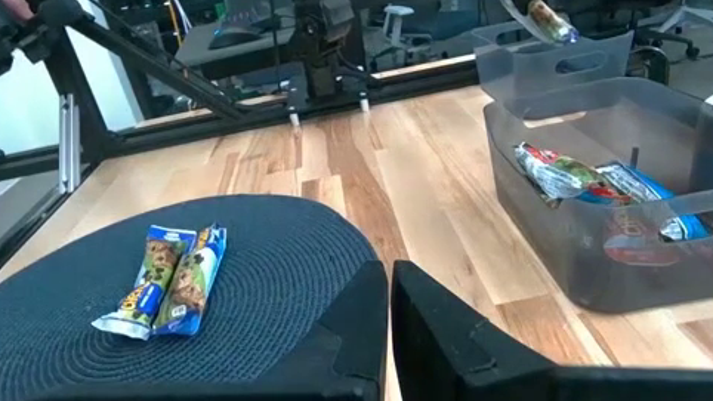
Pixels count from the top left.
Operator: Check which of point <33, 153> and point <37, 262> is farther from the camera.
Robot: point <33, 153>
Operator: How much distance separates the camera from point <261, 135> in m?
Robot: roughly 0.706m
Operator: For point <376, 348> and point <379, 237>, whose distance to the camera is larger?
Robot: point <379, 237>
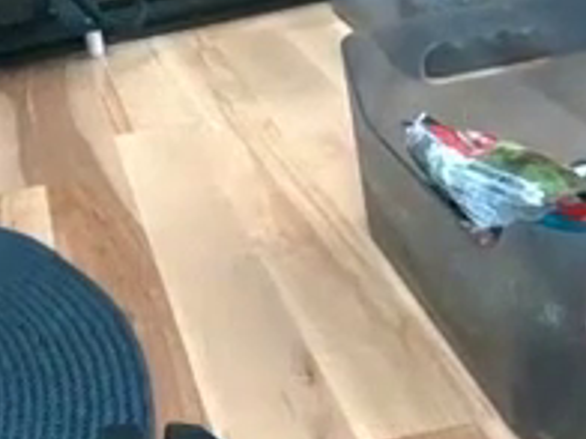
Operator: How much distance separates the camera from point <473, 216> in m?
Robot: roughly 0.385m
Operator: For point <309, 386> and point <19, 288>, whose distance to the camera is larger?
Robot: point <19, 288>
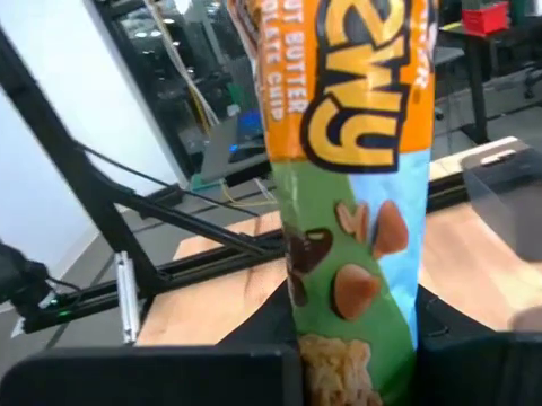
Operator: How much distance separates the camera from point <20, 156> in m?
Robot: roughly 2.789m
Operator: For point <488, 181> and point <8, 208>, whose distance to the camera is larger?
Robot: point <8, 208>
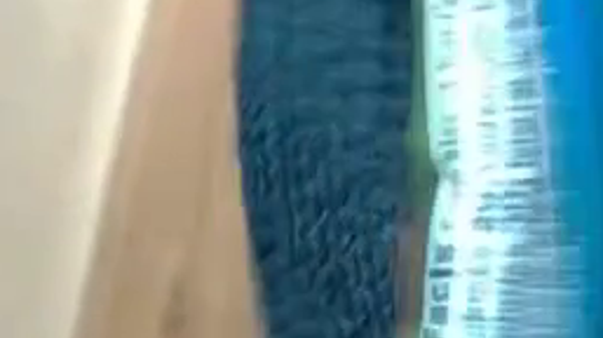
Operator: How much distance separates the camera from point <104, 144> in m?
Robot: roughly 0.159m
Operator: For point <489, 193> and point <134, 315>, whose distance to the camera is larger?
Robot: point <134, 315>
